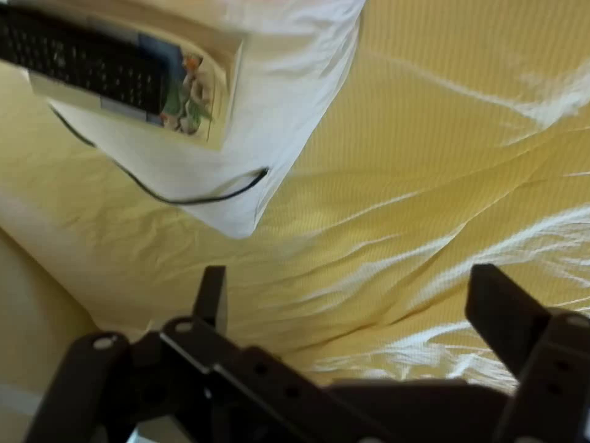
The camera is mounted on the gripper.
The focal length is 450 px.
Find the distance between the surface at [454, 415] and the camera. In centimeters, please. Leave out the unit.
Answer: 8.9
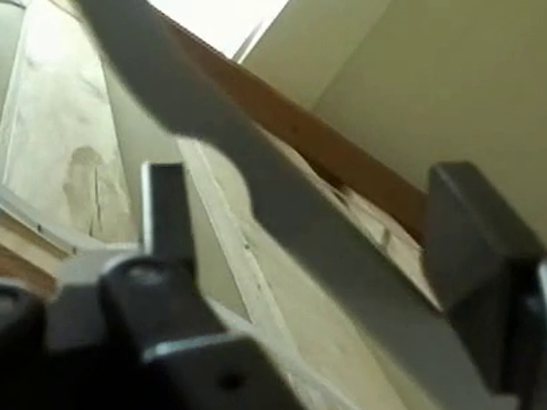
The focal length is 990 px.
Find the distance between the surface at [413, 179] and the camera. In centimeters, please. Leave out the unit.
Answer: 132.5
